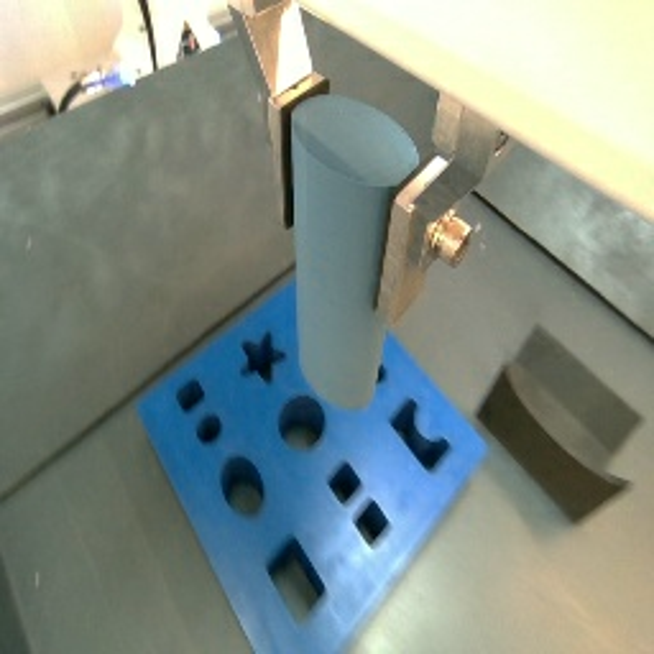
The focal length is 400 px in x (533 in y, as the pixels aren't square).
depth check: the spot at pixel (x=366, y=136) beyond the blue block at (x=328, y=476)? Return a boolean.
false

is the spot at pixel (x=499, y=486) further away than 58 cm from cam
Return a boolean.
false

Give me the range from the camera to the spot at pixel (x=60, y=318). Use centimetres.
approx. 37.7 cm

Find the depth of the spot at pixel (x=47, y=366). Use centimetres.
approx. 37.5 cm

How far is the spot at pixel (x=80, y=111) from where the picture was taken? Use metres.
approx. 0.373 m

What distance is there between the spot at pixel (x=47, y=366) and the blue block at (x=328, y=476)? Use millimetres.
approx. 275 mm

